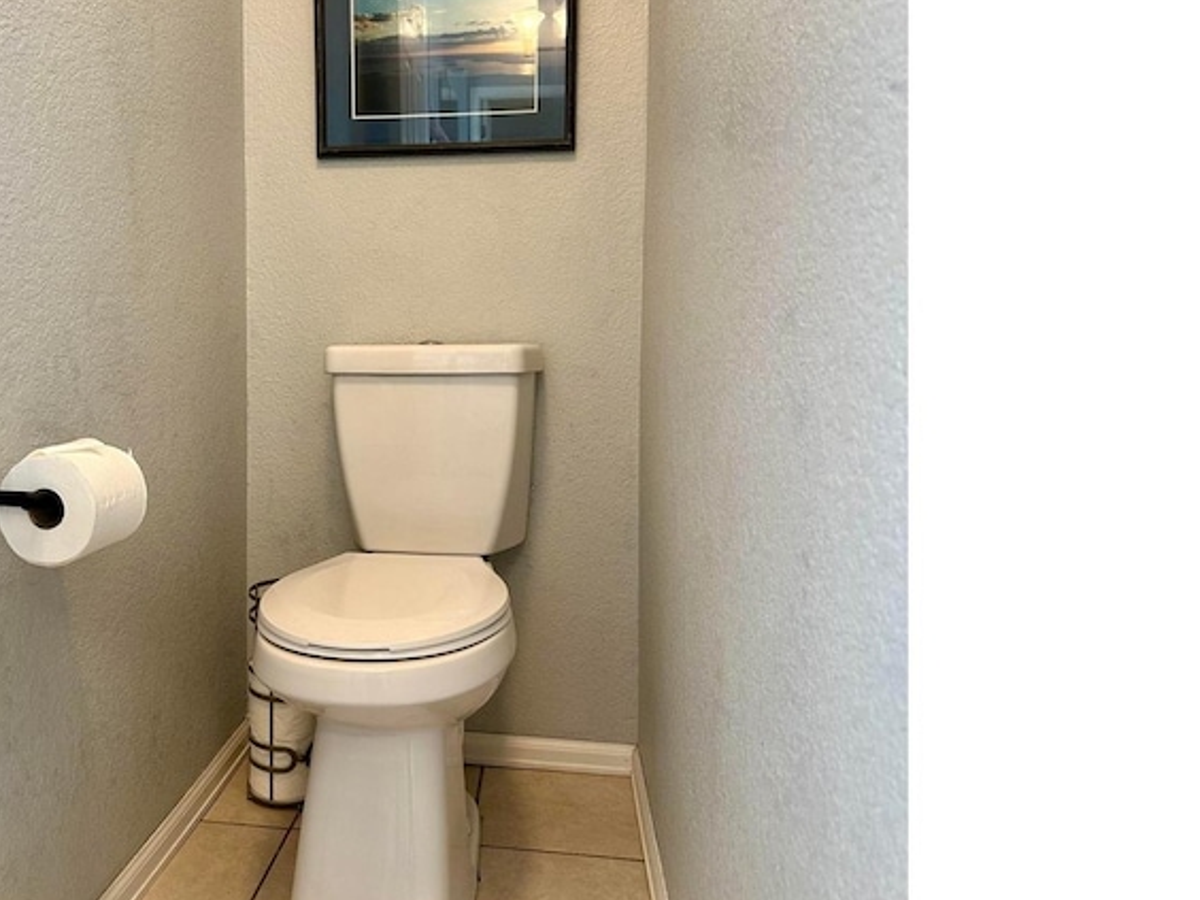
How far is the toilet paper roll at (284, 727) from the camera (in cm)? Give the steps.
Endpoints: (252, 665), (252, 800)
Real size ≈ 24.7 cm
Size in pixels = 800 - 665 = 135 px
Focal length ≈ 770 px
Depth = focal length × real size / size in pixels = 770 × 24.7 / 135 = 140.9 cm
